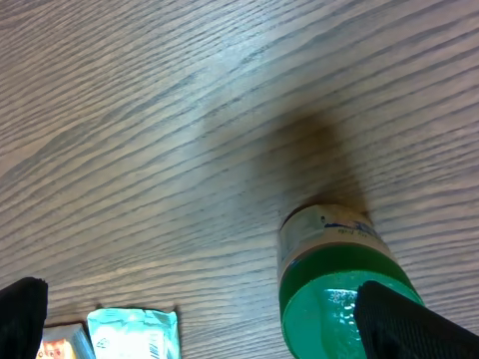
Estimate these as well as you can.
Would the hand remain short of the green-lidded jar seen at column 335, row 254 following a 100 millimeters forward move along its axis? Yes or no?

No

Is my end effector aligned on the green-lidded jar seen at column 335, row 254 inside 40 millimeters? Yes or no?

No

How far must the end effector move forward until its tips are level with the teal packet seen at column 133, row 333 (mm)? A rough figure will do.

Approx. 116 millimeters

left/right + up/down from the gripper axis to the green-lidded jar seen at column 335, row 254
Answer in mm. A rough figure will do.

Right by 60 millimeters; down by 21 millimeters

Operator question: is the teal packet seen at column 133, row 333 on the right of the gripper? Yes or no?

No

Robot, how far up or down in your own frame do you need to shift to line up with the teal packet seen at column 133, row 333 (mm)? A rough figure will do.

Down by 155 millimeters

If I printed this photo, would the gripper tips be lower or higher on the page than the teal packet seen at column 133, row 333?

Higher

